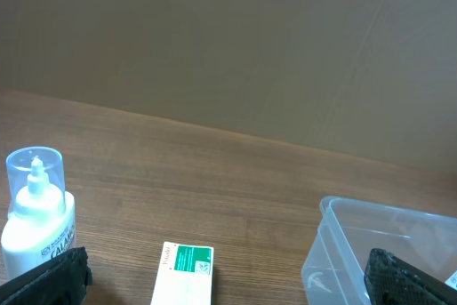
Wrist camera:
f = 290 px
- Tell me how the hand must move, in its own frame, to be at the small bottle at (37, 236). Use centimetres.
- Shift 12.4 cm to the left, 5.3 cm down and 7.4 cm forward.
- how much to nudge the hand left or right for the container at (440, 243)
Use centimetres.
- It's 23.5 cm to the right.
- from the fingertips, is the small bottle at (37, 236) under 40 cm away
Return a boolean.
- true
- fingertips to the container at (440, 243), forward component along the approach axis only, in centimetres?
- Something like 17.5 cm.
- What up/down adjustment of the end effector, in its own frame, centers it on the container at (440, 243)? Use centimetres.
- The up/down move of the end effector in its own frame that lines it up with the container at (440, 243) is 15.0 cm down.
